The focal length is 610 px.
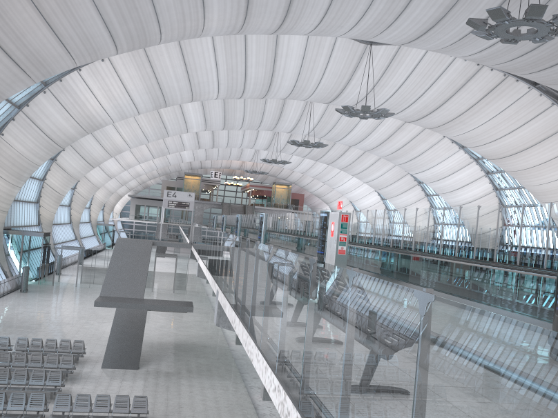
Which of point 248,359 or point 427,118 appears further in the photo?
point 427,118

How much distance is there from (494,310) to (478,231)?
4.47 metres

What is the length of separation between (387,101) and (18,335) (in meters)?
31.8

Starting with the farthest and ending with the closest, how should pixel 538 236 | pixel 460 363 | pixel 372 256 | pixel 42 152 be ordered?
pixel 42 152, pixel 372 256, pixel 538 236, pixel 460 363

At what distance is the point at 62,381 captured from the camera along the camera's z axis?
68.2ft

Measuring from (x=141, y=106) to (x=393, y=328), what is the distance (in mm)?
45425

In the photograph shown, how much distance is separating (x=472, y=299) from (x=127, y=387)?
1466 centimetres

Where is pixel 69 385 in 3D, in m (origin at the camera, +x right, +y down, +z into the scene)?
(-7.37, 6.22, 21.79)

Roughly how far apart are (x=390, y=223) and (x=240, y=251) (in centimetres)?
1278

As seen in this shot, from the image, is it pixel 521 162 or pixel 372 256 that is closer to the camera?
pixel 372 256

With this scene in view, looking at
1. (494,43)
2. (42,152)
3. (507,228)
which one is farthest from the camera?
(42,152)

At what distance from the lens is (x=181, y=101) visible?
4786cm

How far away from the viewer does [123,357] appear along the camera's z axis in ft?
83.3

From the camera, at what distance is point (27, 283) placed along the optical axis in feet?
144

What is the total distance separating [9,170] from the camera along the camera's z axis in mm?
43474

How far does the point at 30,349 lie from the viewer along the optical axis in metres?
24.7

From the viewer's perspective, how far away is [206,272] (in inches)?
653

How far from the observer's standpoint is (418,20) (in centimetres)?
3014

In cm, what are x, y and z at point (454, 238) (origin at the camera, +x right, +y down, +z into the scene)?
(459, 77, 1585)

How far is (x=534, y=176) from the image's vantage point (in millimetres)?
51660

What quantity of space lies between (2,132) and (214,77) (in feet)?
47.8

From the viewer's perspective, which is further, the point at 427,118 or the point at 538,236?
the point at 427,118

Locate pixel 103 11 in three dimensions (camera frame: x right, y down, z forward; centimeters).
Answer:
(-722, -817, 2584)
